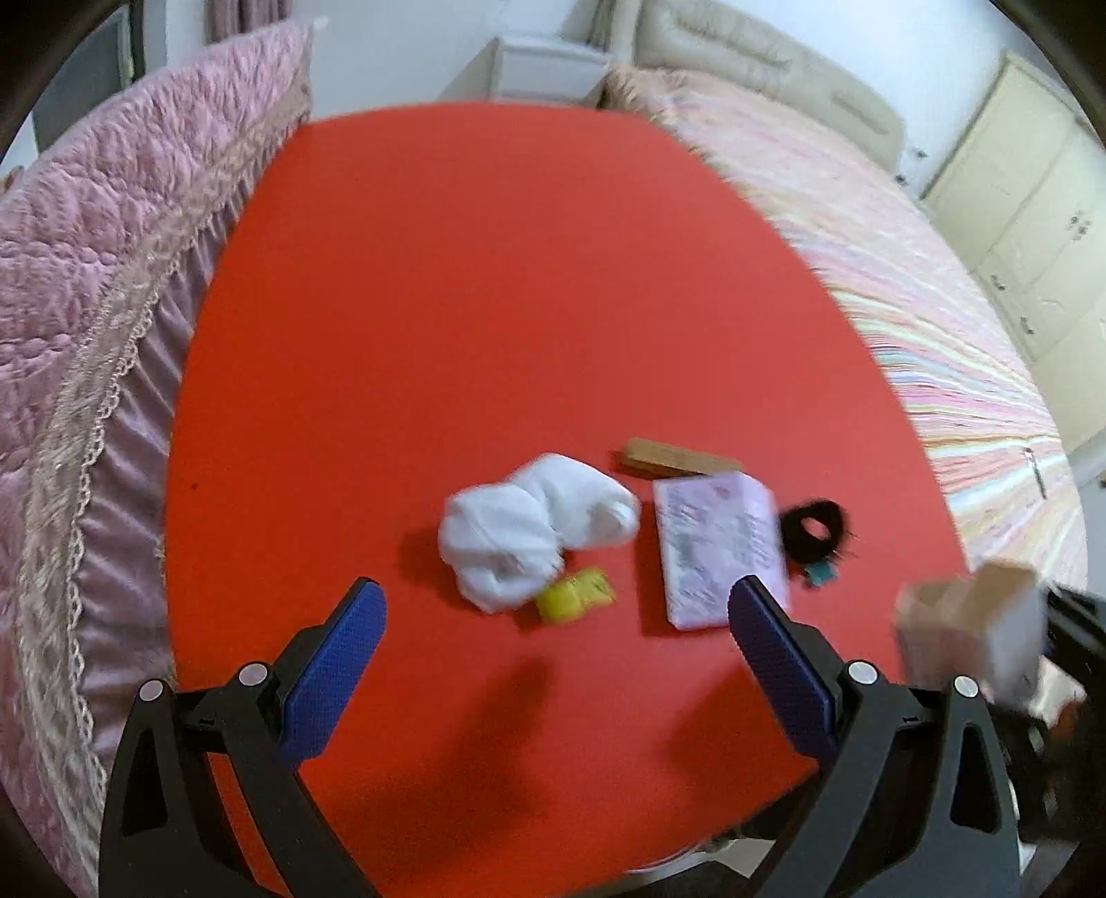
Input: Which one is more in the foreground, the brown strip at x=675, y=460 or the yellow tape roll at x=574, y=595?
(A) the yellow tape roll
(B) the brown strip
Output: (A)
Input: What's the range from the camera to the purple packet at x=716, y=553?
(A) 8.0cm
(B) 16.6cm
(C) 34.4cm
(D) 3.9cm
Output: (B)
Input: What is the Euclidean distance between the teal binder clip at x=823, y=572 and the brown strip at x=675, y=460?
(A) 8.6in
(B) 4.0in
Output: (B)
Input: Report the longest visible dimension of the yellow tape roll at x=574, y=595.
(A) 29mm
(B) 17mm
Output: (A)
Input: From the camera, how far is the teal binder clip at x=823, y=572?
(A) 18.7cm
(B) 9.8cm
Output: (A)
